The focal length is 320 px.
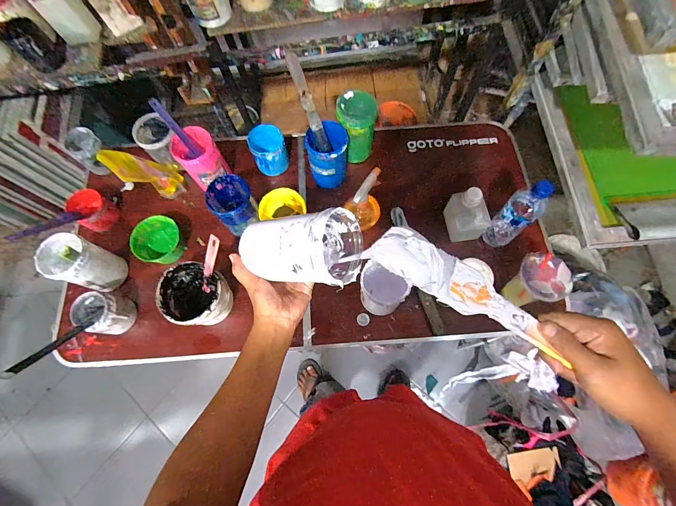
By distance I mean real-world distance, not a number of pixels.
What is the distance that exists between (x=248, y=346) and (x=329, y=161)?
46.6 cm

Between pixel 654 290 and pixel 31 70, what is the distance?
2.37 metres

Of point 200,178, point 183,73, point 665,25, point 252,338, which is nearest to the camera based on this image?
point 252,338

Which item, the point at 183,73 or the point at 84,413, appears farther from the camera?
the point at 84,413

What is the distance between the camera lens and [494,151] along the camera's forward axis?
88.6 centimetres

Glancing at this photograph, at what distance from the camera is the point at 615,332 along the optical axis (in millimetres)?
292

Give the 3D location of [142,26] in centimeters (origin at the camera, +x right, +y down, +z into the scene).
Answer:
(-55.3, -64.1, 90.7)

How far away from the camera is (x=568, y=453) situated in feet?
2.95

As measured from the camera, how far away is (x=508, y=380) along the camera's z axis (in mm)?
1124

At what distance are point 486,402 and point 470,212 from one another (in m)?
0.93

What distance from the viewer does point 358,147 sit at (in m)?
0.82

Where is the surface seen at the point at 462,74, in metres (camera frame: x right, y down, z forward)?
(0.586, -0.838, 1.503)

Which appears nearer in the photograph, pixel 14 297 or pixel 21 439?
pixel 21 439

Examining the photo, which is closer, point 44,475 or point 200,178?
point 200,178

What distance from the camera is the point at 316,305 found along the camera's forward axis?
735 mm

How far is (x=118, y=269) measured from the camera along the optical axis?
2.494 feet

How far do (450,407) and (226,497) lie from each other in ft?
3.85

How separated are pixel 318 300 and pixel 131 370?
107.0 centimetres

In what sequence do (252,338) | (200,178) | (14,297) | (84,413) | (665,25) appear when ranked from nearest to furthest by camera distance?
(252,338) → (665,25) → (200,178) → (84,413) → (14,297)

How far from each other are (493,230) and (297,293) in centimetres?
53.0

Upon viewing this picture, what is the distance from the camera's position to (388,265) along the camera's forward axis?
0.34 m

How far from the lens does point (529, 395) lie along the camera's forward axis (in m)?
1.08

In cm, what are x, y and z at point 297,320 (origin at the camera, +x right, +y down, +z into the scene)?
(-5.6, 9.4, 44.9)
